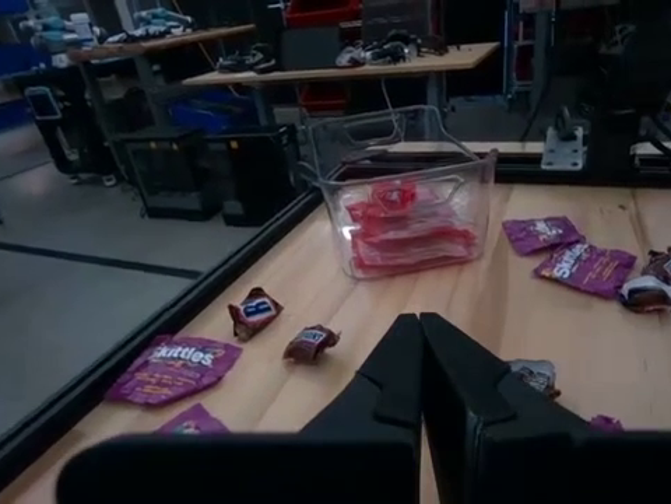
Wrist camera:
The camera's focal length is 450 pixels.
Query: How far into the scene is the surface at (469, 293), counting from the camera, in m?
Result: 0.399
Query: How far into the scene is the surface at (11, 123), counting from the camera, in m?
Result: 4.179
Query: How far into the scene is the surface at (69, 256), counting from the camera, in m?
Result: 2.642
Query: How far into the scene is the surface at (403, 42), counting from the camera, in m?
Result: 2.433
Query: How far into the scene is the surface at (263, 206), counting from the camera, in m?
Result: 2.567
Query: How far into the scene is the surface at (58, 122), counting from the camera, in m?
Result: 3.554
